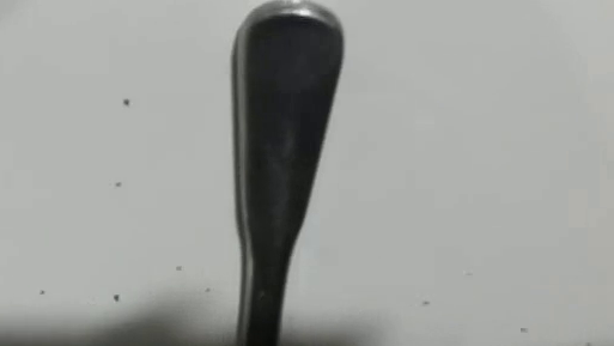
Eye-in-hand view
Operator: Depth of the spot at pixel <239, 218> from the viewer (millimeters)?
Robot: The estimated depth of the spot at pixel <239, 218> from the camera is 212mm.
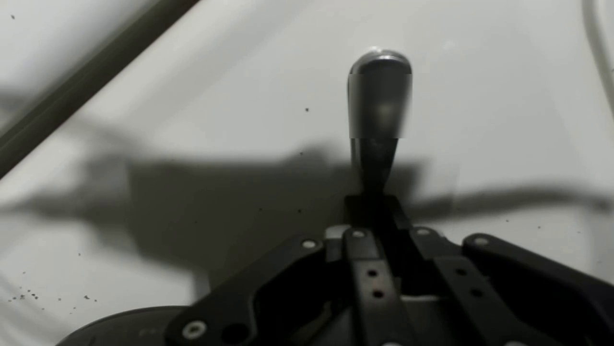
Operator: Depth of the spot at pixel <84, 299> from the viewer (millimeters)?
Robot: The estimated depth of the spot at pixel <84, 299> from the camera is 184mm.
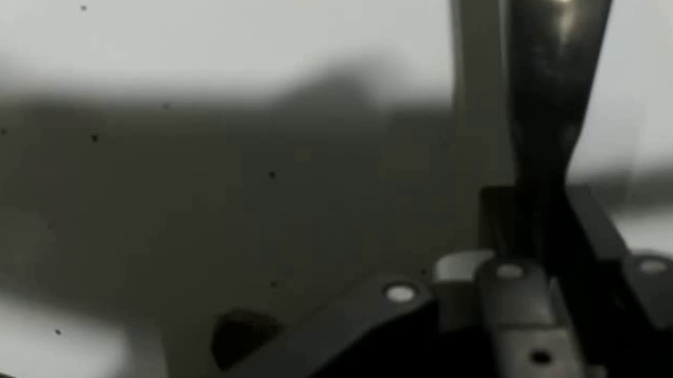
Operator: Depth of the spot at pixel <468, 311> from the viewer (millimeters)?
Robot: The estimated depth of the spot at pixel <468, 311> from the camera is 124mm.
